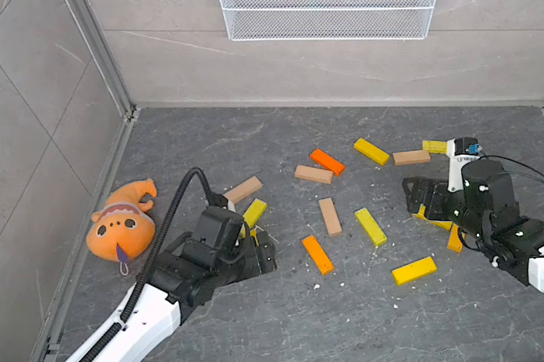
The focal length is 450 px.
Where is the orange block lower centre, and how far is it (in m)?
(321, 259), 0.937 m
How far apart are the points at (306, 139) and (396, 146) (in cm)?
23.3
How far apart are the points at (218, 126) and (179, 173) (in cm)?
17.0
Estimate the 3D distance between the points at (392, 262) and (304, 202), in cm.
24.1
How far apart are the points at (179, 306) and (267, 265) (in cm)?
21.7
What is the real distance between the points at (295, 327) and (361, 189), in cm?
34.8
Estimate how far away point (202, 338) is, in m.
0.843
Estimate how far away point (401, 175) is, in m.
1.086
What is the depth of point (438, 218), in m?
0.758
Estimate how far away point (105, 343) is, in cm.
47.1
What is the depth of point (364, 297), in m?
0.893
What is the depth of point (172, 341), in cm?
84.2
